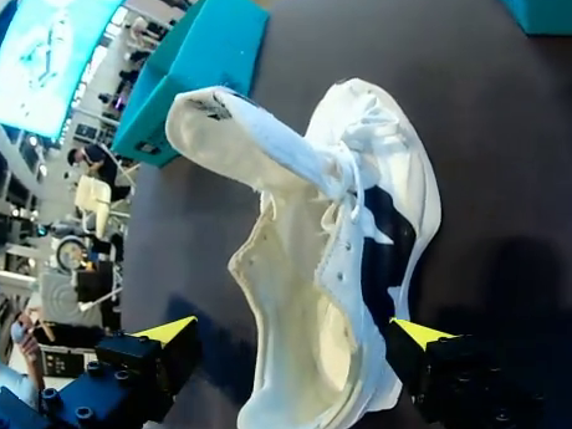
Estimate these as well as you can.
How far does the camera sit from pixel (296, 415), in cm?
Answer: Roughly 12.1 cm.
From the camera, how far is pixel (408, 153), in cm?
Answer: Roughly 16.4 cm.
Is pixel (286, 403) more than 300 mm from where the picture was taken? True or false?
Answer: False.
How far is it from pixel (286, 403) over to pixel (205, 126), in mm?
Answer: Roughly 160 mm.
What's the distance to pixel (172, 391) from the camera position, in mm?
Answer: Roughly 73 mm.
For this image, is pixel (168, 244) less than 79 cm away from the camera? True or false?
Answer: True.
